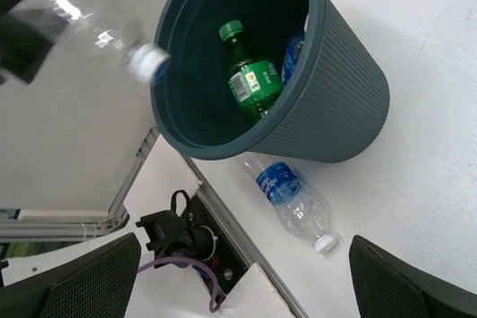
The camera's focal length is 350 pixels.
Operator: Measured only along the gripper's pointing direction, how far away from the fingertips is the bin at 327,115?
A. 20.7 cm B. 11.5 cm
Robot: A
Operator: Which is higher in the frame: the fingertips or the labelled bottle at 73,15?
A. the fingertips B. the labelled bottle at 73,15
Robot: B
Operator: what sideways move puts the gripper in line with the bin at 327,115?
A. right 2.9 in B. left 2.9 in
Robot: A
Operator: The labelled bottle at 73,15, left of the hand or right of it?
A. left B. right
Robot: A
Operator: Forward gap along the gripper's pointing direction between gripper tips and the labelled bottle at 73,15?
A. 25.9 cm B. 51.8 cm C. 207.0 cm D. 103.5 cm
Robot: A
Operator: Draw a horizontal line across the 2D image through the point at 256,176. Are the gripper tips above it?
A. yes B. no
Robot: B
